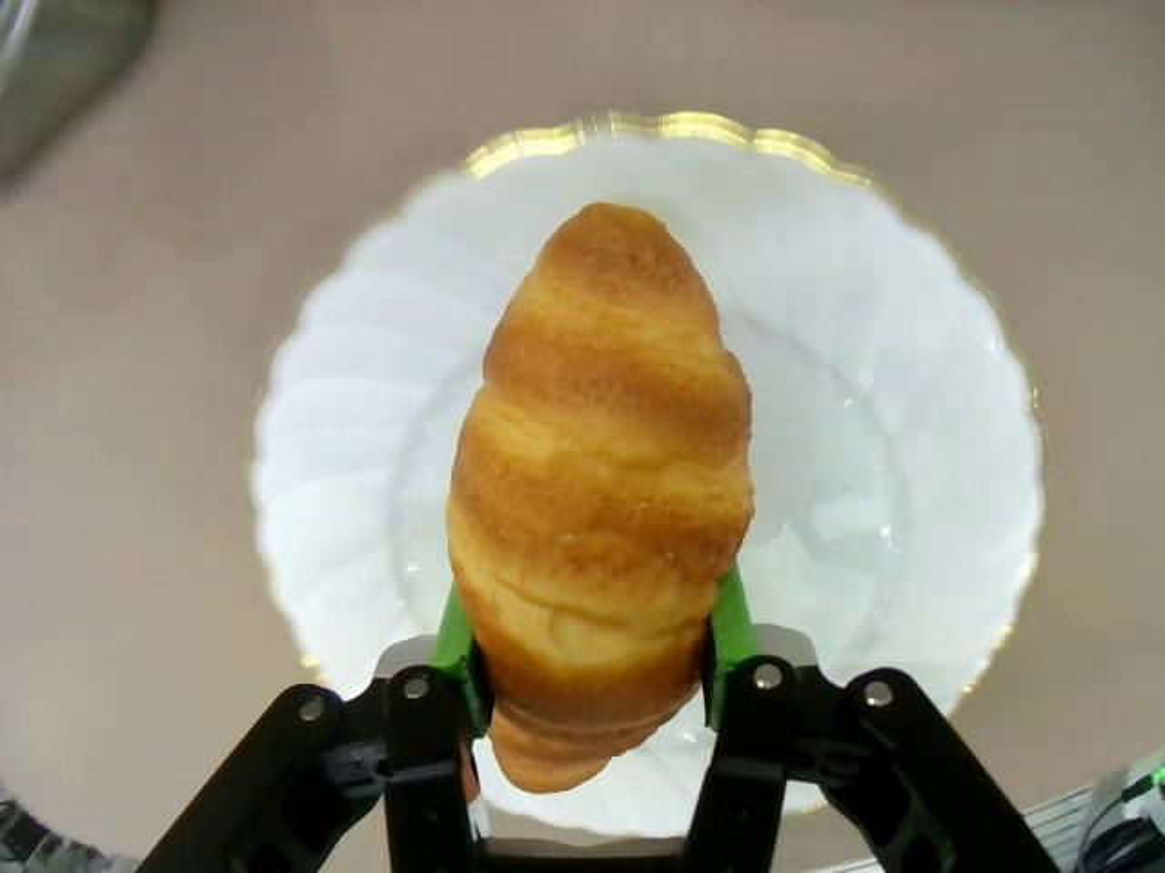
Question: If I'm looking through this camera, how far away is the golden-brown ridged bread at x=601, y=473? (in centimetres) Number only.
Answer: 10.4

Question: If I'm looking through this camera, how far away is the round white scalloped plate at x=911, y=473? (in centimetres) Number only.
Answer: 13.5

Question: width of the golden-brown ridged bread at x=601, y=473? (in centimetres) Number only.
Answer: 5.3

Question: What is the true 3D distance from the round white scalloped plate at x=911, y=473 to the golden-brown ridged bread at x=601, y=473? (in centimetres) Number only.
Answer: 7.7

